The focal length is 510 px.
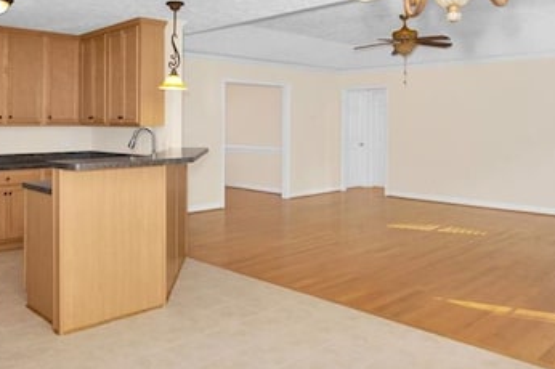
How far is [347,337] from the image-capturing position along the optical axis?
332 centimetres

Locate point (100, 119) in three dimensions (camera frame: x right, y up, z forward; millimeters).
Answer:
(-1958, 713, 5344)

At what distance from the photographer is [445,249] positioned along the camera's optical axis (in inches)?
225

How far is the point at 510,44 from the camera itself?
7.55 meters

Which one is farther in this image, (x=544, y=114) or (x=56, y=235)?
(x=544, y=114)

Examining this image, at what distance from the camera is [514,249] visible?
5807 millimetres

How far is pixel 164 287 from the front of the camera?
3687 millimetres

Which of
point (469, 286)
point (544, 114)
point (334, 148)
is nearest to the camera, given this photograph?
point (469, 286)

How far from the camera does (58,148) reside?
19.5 ft

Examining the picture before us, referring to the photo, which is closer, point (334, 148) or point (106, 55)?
point (106, 55)

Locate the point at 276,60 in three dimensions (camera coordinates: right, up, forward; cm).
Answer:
(-3, 207, 829)

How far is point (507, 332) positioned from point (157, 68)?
3.62 meters

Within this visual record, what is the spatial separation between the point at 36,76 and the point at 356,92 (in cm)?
650

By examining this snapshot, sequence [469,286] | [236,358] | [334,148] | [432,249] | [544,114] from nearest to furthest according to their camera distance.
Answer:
[236,358], [469,286], [432,249], [544,114], [334,148]

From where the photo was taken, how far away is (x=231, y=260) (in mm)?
4984

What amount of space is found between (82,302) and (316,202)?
573cm

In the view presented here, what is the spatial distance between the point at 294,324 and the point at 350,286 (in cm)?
101

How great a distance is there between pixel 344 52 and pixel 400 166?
7.63 ft

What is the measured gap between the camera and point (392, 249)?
5.65m

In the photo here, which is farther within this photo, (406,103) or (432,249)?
(406,103)

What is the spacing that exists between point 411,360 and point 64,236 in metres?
2.14

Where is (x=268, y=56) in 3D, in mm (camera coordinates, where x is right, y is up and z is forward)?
(-153, 2046, 7979)

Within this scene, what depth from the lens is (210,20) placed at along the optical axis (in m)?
4.84
